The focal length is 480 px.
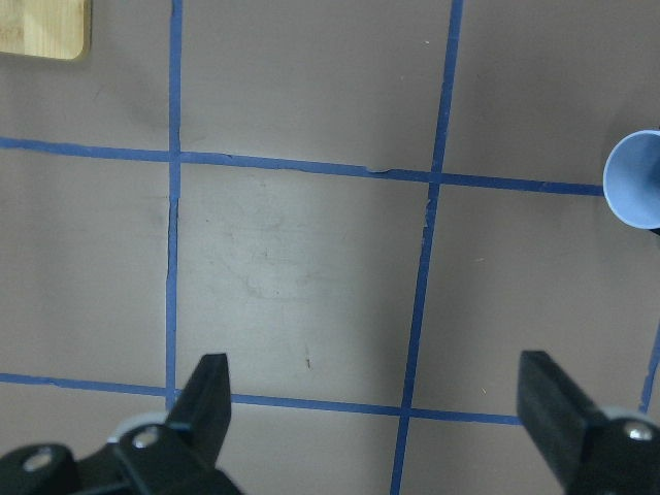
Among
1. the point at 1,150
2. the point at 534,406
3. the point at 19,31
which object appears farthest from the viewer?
the point at 1,150

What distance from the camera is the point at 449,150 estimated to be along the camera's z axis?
17.25 inches

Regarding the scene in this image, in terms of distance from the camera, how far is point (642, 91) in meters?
0.426

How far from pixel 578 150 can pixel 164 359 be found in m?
0.442

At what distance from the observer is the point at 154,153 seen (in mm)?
442

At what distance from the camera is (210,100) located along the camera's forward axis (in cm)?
43.2

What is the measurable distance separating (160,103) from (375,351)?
0.308 m

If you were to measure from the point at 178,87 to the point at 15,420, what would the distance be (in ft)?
1.255

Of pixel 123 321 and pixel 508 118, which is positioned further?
pixel 123 321

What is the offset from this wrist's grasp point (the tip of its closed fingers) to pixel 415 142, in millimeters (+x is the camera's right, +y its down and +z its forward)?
(58, -132, 278)

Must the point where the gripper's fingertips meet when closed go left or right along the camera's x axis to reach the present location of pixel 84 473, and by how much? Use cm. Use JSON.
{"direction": "left", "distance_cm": 6.3}

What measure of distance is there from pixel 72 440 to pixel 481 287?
0.448 metres

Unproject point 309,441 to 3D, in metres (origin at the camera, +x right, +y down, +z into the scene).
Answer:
(-0.029, 0.203, 0.500)

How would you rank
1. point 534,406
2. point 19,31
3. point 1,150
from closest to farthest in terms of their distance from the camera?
1. point 534,406
2. point 19,31
3. point 1,150

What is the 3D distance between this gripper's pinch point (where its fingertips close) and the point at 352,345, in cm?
32.4

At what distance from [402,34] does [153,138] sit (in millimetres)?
241

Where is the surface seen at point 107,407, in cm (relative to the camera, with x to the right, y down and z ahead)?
(-23.7, 16.7, 49.5)

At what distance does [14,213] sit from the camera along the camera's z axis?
0.454 meters

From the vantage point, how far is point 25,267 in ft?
1.526

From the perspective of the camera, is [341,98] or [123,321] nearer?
[341,98]

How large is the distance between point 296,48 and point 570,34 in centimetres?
23.9

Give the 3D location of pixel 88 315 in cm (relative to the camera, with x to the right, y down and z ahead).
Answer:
(-24.6, 6.8, 47.4)

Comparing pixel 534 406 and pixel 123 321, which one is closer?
pixel 534 406

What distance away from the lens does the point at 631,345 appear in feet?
1.557

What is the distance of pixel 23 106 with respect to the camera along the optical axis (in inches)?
17.10

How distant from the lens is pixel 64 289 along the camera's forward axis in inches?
18.46

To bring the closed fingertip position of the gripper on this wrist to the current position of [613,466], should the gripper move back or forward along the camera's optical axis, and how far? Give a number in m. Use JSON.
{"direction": "back", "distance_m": 0.073}
